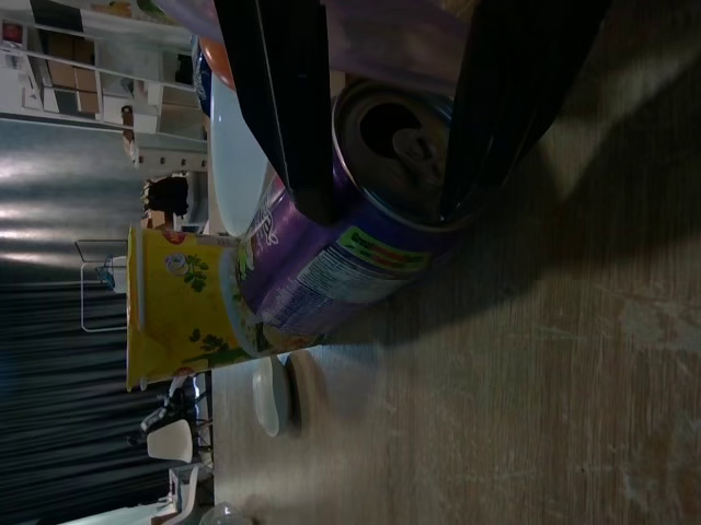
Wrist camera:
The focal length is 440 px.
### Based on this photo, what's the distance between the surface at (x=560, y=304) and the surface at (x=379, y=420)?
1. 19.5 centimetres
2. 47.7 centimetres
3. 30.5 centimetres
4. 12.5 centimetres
4

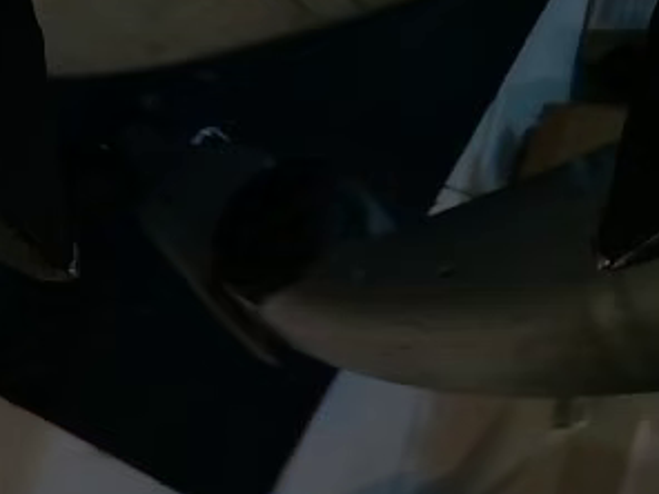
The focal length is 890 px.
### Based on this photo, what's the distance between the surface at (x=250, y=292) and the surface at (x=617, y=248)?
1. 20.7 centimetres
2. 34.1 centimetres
2

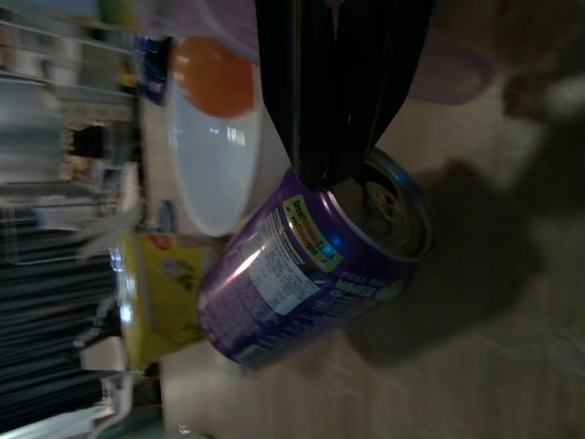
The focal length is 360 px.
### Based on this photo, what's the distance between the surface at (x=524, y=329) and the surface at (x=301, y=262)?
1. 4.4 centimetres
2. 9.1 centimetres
2

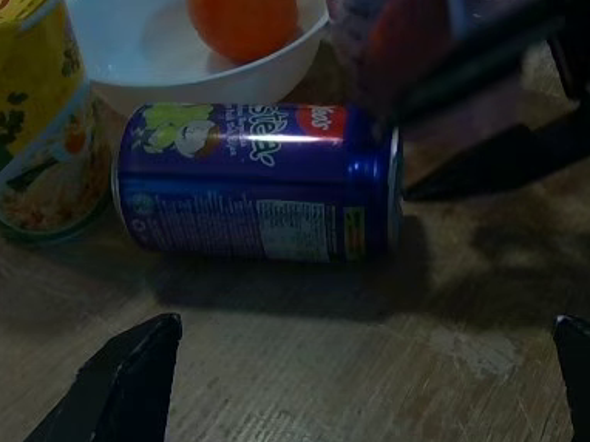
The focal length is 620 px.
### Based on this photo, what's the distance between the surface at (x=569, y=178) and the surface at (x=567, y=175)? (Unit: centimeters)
0.2 centimetres

